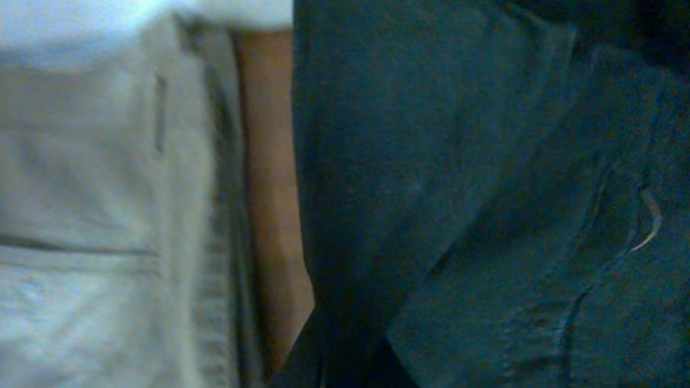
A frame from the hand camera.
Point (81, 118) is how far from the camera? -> About 212 millimetres.
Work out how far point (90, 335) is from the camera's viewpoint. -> About 187 millimetres.
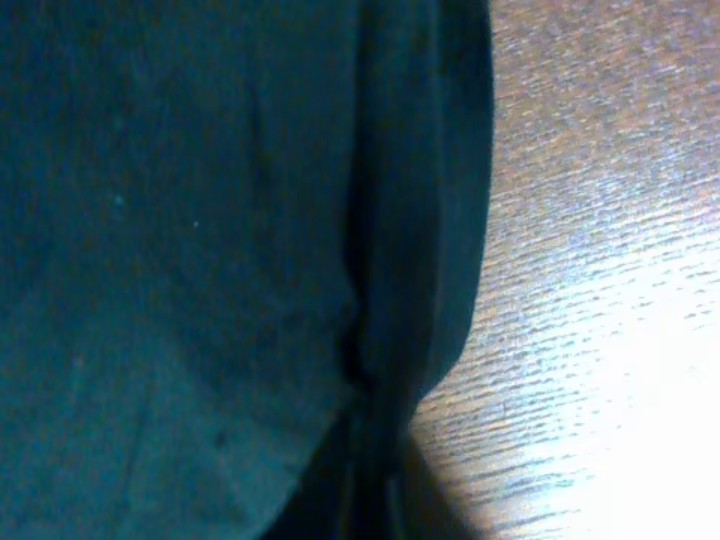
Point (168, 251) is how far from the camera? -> About 135 millimetres.
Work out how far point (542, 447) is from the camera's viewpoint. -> About 137 millimetres.
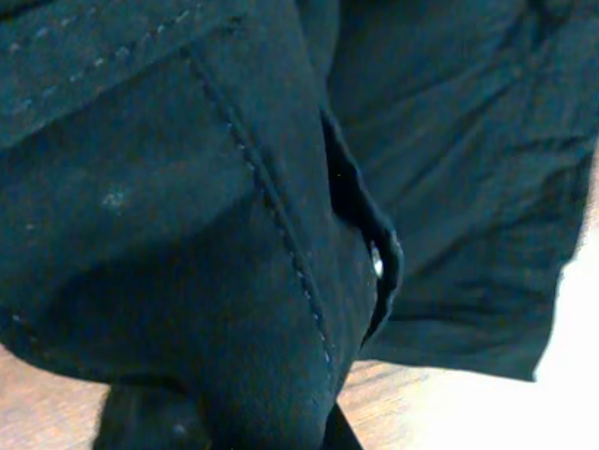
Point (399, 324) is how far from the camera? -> About 328 millimetres.
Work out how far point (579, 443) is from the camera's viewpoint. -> About 358 millimetres.
